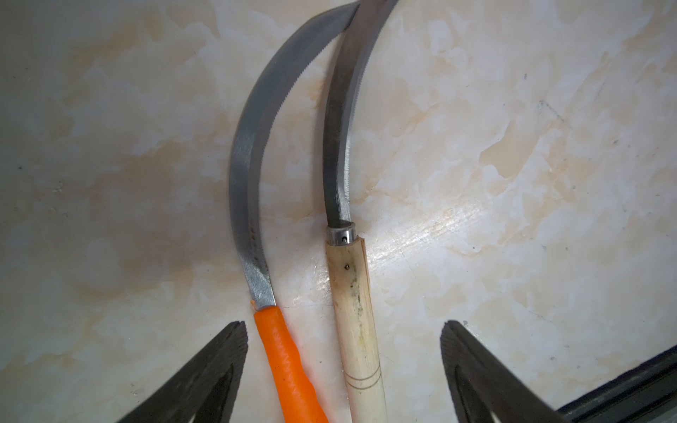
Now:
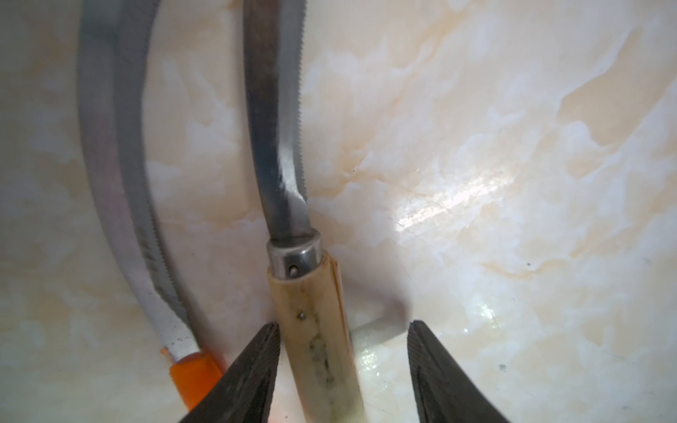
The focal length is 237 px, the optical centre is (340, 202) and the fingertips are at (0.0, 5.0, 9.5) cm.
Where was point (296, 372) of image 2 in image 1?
[340, 304]
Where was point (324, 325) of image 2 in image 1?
[358, 273]
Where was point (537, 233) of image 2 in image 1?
[476, 228]
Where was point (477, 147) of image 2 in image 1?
[438, 177]
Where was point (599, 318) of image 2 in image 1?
[522, 286]
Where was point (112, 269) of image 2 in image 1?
[228, 247]
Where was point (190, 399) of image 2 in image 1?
[265, 337]
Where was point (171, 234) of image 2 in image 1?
[266, 225]
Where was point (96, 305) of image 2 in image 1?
[211, 271]
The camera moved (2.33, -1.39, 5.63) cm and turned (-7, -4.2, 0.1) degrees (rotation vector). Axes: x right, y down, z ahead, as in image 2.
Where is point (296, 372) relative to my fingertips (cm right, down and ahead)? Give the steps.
In image 1: (340, 304)
Lens distortion: small
Corrected for the turn = (340, 304) rotated by (7, 4.2, -0.1) degrees = (357, 271)
Parallax in y = 271 - 372 = -101 px
Pixels from centre = 271 - 202 = 69 px
Depth = (focal length × move down - pixels from centre × move ahead) / parallax = (237 × (-1.39) - 69 × 5.63) / (-101) = (-329.43 - 388.47) / (-101) = -717.9 / (-101) = 7.1 cm
Right of the camera ≈ -1.3 cm
Down from the camera ≈ 4.8 cm
Offset = (right, down, depth) - fingertips = (-1.3, 4.8, 7.1) - (0.0, 5.0, 9.5) = (-1.3, -0.2, -2.4) cm
Between the fingers? maybe
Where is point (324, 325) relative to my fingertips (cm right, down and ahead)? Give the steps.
In image 1: (358, 273)
Lens distortion: small
Corrected for the turn = (358, 273) rotated by (7, 4.2, -0.1) degrees = (375, 243)
Parallax in y = 243 - 325 = -82 px
Pixels from centre = 243 - 202 = 41 px
Depth = (focal length × move down - pixels from centre × move ahead) / parallax = (237 × (-1.39) - 41 × 5.63) / (-82) = (-329.43 - 230.83) / (-82) = -560.26 / (-82) = 6.8 cm
Right of the camera ≈ -0.5 cm
Down from the camera ≈ 3.3 cm
Offset = (right, down, depth) - fingertips = (-0.5, 3.3, 6.8) - (0.0, 5.0, 9.5) = (-0.5, -1.7, -2.7) cm
Between the fingers? no
